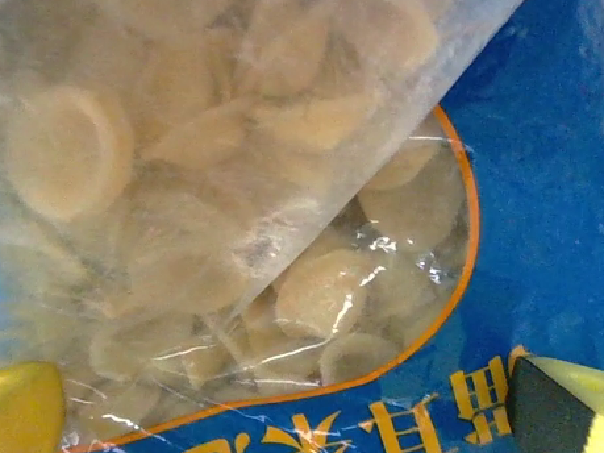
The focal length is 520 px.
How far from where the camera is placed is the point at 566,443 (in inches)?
3.12

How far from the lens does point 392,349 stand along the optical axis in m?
0.097

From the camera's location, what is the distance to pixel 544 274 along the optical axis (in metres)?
0.098

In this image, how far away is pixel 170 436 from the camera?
0.313ft

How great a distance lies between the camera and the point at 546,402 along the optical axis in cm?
8.4

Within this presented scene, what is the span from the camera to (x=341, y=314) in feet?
0.310

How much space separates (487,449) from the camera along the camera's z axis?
100 mm

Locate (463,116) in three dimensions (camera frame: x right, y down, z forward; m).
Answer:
(0.028, -0.019, 0.089)

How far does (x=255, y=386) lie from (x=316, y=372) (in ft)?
0.037

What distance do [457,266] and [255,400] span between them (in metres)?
0.044

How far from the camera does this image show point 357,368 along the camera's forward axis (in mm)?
97

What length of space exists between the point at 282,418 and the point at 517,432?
0.137 feet

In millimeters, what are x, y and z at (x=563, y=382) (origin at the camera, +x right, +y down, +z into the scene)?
(39, 23, 81)

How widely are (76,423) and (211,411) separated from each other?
0.025 meters

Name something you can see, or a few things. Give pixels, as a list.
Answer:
- blue bag (258, 206)
